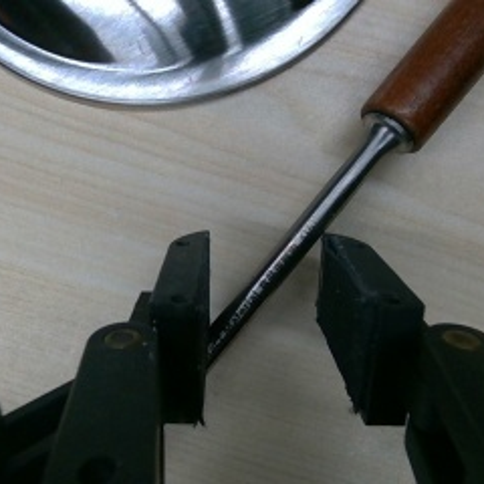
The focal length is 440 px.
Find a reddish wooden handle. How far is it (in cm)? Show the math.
Position in the image: (464, 41)
Edges: (423, 34), (477, 79)
Span in the image = √((477 - 423)² + (79 - 34)²) = 70 px
Real span ≈ 1.7 cm
Depth = focal length × real span / span in the image = 440 × 1.7 / 70 = 10.7 cm
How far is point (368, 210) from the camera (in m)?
0.12
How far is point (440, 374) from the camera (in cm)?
6.2
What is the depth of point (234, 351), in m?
0.12
